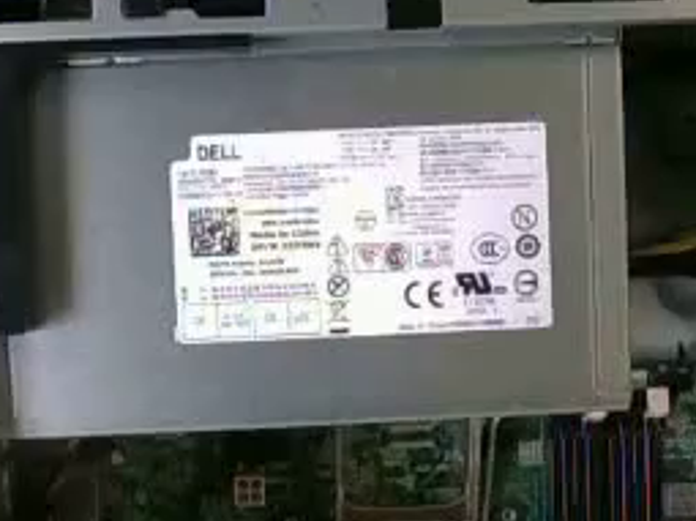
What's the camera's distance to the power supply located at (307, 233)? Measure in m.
0.22 m
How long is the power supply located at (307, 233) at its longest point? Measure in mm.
122 mm
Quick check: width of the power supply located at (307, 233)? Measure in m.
0.08 m
